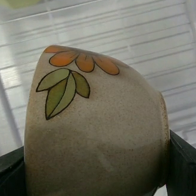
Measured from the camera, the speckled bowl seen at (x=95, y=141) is 4 inches away.
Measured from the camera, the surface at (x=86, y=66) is 5 inches away.
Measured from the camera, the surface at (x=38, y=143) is 4 inches away.
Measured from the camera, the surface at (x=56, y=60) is 5 inches away.
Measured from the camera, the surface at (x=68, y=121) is 4 inches away.
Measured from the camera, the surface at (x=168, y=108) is 14 inches away.
